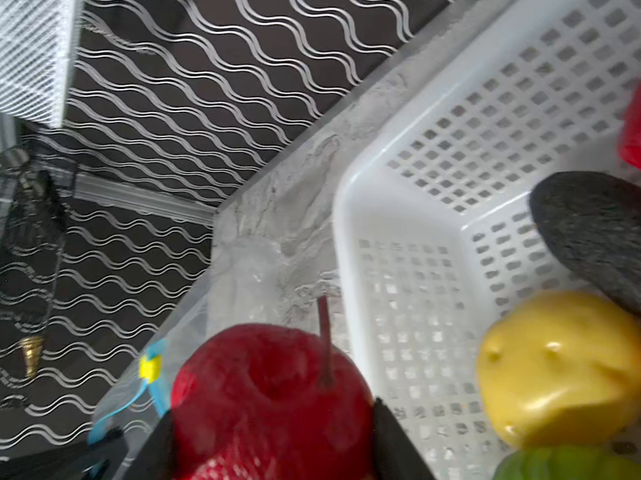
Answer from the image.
A string stretched from the point at <270, 232> to the point at <543, 127> would measure 40 cm.
Of the point at <6, 118> and the point at <157, 259>, the camera is farther from the point at <157, 259>.
The estimated distance from the point at <379, 22> to the point at <157, 259> is 60 cm.
Along the camera's viewing axis, the point at <379, 22> is 41 cm out.
The point at <543, 127> lies at roughly 23 cm from the camera.
Between the point at <270, 232> and the point at <157, 2>, the lens is nearest to the point at <157, 2>.
The depth of the point at <17, 373> is 55 cm.
